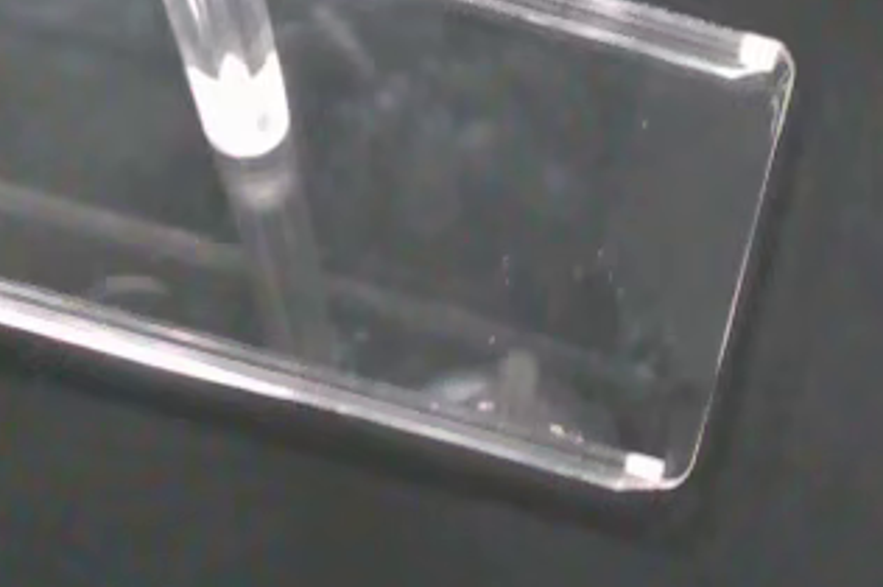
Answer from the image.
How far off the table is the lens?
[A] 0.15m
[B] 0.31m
[B]
